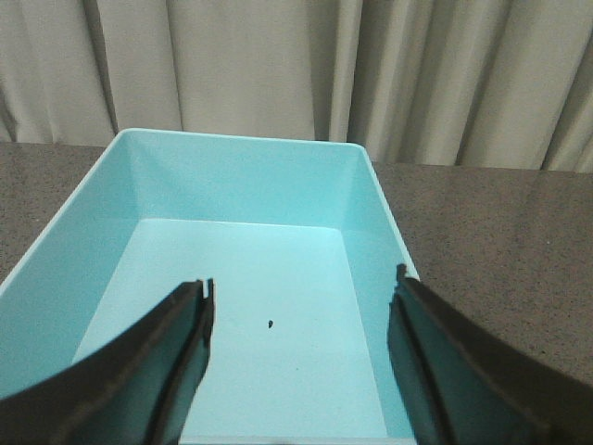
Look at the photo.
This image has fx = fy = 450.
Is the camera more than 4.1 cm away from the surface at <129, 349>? yes
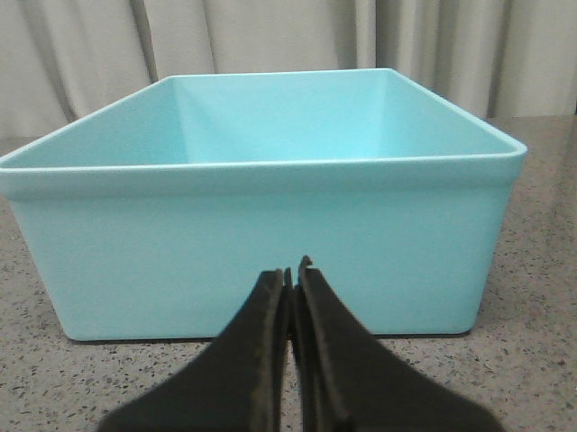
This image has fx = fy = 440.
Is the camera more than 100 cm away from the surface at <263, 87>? no
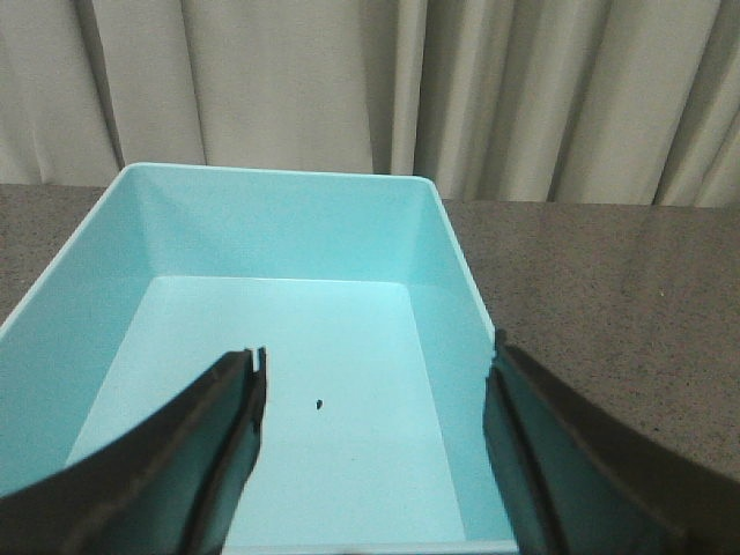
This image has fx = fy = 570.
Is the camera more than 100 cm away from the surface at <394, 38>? no
